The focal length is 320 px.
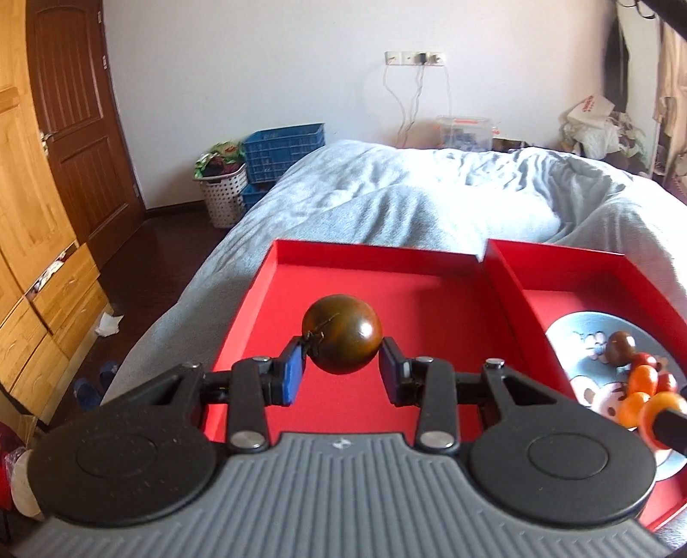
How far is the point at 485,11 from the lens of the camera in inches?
52.64

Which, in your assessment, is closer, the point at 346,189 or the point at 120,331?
the point at 346,189

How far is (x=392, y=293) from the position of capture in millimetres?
346

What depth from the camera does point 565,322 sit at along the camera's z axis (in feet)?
0.859

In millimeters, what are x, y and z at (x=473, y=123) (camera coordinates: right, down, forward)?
(727, -814, 1562)

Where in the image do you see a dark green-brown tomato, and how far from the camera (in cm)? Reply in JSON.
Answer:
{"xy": [342, 333], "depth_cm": 13.5}

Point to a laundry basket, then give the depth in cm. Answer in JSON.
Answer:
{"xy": [223, 193], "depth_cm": 173.7}

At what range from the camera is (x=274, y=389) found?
3.97 inches

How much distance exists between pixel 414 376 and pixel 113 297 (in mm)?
1882

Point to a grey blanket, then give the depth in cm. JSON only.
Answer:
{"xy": [408, 206], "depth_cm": 42.7}

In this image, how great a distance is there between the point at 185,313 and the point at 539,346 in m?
0.396

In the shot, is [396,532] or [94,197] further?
[94,197]

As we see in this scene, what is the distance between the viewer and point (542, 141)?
177.3 centimetres

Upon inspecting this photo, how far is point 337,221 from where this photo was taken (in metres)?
0.425

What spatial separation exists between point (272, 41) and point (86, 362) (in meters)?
2.024

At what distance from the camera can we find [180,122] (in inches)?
73.43

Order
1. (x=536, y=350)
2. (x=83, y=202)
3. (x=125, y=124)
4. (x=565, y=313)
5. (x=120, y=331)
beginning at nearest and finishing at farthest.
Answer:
(x=536, y=350), (x=565, y=313), (x=120, y=331), (x=83, y=202), (x=125, y=124)

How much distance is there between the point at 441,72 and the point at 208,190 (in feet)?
5.163

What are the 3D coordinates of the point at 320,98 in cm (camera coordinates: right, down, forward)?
(-13.9, -104.8, 177.5)

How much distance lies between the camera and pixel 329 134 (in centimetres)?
190.5
